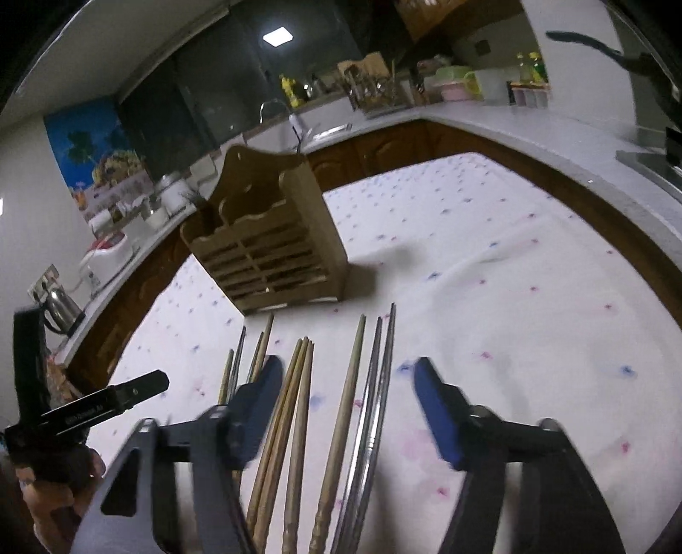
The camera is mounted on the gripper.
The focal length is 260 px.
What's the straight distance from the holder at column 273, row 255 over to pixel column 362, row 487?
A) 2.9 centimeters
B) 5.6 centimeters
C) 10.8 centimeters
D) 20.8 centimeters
D) 20.8 centimeters
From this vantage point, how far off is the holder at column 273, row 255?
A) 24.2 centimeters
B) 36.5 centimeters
A) 24.2 centimeters
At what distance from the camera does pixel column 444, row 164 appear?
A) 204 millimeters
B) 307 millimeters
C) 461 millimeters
C) 461 millimeters
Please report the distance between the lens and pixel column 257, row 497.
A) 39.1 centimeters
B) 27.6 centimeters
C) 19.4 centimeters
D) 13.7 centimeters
D) 13.7 centimeters
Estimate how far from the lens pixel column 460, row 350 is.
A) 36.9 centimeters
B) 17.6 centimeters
B) 17.6 centimeters
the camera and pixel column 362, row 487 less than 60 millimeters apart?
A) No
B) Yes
A) No
